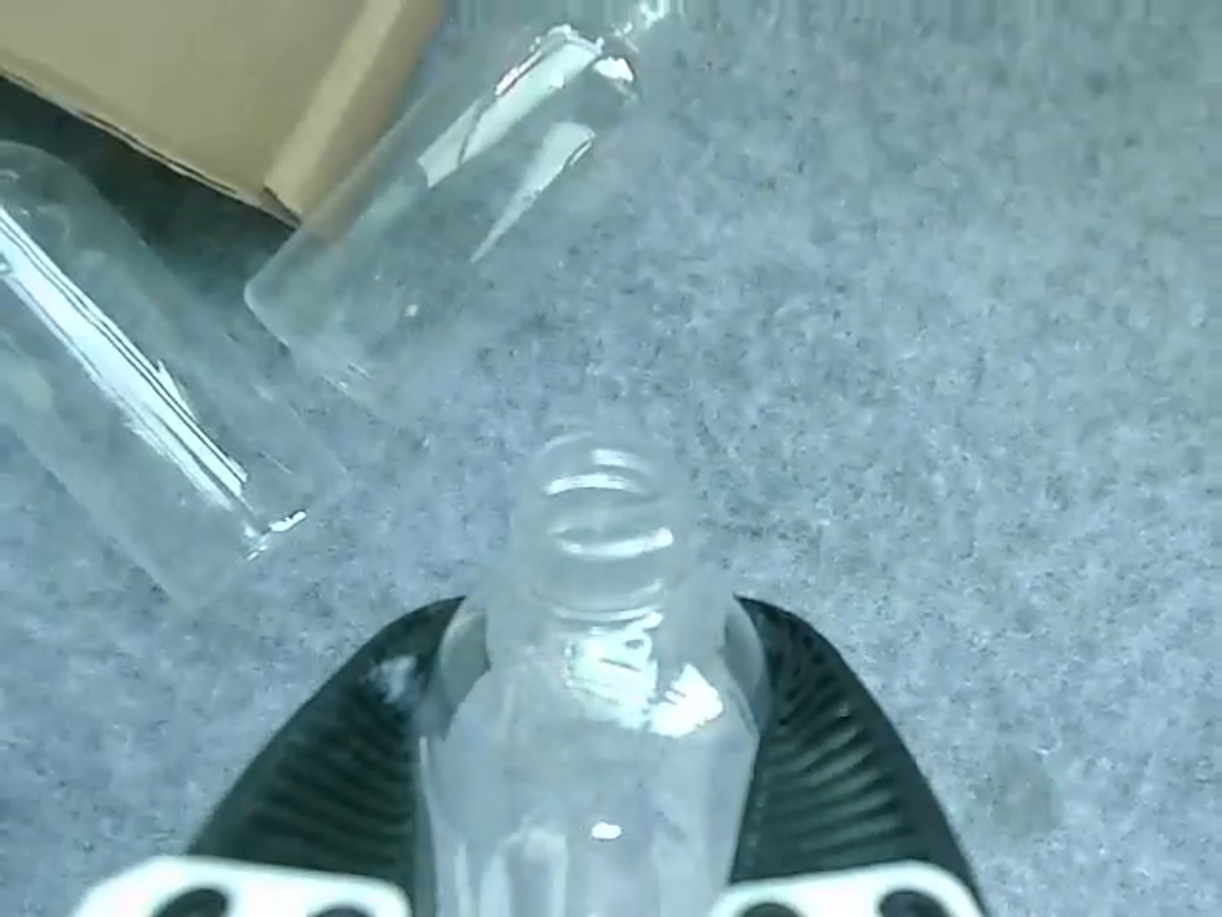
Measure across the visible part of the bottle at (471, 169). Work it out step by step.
Actual size ≈ 4.6 cm
Opposite edges: (408, 113), (562, 251)
Size in pixels = √((562 - 408)² + (251 - 113)²) = 207 px
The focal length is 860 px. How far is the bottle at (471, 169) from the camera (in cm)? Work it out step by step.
Distance = focal length × actual size / size in pixels = 860 × 4.6 / 207 = 19.1 cm
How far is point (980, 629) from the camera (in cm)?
22.9
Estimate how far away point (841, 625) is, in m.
0.223
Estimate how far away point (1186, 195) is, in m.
0.228
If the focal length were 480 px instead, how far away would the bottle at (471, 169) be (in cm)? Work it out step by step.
Distance = focal length × actual size / size in pixels = 480 × 4.6 / 207 = 10.7 cm
